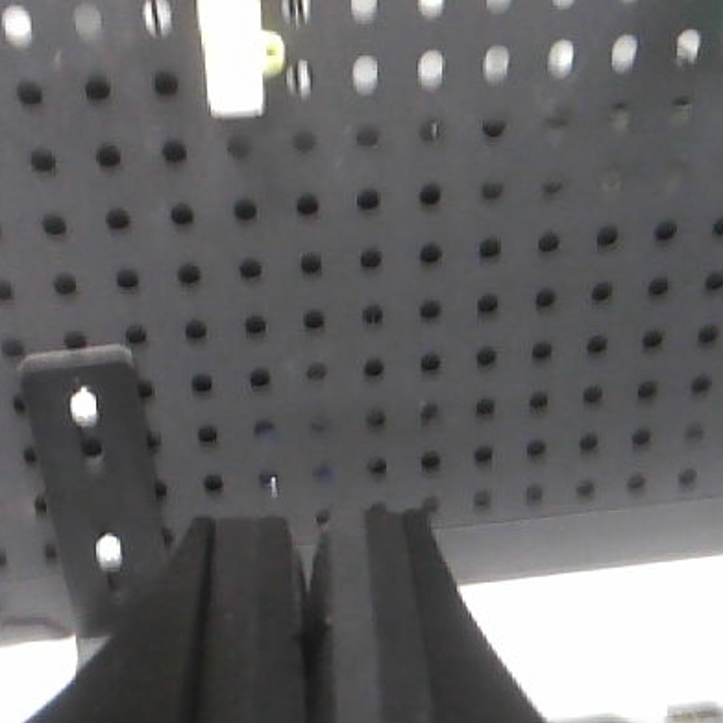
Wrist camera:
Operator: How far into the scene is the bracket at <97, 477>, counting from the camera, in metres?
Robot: 0.253 m.
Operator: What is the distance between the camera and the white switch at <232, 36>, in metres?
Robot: 0.198 m.
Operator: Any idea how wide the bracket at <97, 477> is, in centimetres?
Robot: 3.0 cm.
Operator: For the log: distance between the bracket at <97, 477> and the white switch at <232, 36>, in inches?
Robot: 4.9 in.
